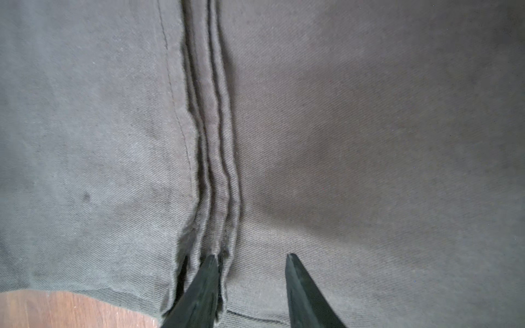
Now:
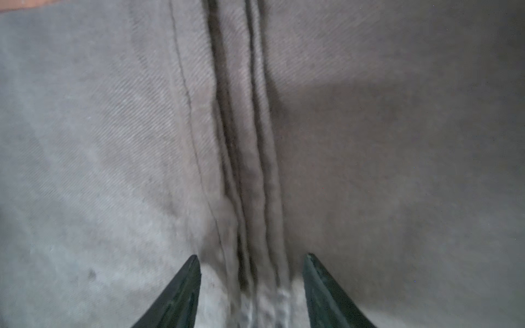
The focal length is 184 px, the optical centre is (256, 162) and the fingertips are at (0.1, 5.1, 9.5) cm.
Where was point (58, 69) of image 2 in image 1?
[72, 25]
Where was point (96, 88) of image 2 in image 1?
[101, 38]
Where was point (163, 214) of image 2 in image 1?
[146, 135]
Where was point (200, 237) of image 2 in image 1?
[173, 156]
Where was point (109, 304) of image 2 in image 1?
[99, 219]
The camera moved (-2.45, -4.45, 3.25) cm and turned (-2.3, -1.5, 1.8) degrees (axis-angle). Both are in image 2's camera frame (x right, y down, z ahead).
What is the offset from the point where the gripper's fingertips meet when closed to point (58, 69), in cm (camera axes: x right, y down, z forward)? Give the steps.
Match in image 1: (72, 25)
Lens distortion: small, but non-square pixels can throw off triangulation
Estimated depth ≈ 9.6 cm
Right of the camera ≈ -10.4 cm
Down from the camera ≈ -4.5 cm
From the fingertips = (right, down, depth) - fingertips = (-10.4, -4.5, 9.6) - (0.1, 5.1, 9.5) = (-10.5, -9.6, 0.1) cm
Between the fingers? no
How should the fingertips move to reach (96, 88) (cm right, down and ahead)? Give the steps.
Match in image 1: (101, 38)
Lens distortion: small, but non-square pixels can throw off triangulation
Estimated depth ≈ 9.3 cm
Right of the camera ≈ -8.1 cm
Down from the camera ≈ -3.5 cm
From the fingertips = (right, down, depth) - fingertips = (-8.1, -3.5, 9.3) - (0.1, 5.1, 9.5) = (-8.2, -8.6, -0.2) cm
Between the fingers? no
